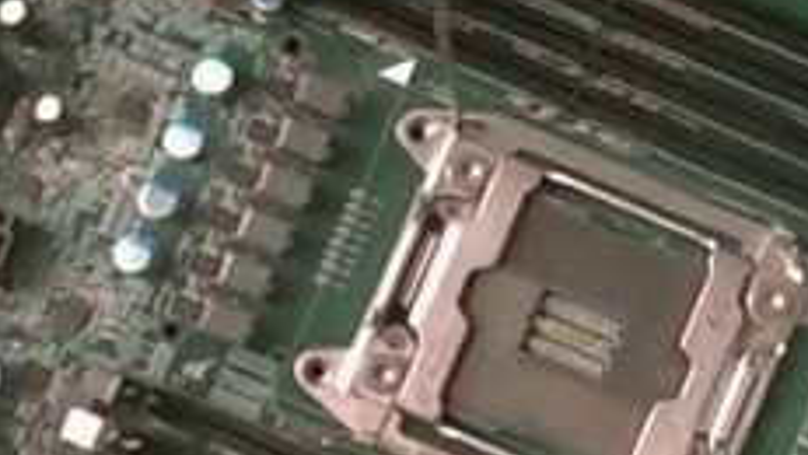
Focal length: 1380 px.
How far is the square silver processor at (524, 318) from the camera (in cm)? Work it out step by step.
Real size ~ 8.3 cm
Opposite edges: (393, 266), (757, 412)
Apparent size = sqrt((757 - 393)**2 + (412 - 266)**2) = 392 px
Distance from the camera = focal length * real size / apparent size = 1380 * 8.3 / 392 = 29.2 cm
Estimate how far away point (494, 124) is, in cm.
29.3
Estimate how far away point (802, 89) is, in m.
0.293
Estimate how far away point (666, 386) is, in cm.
29.4
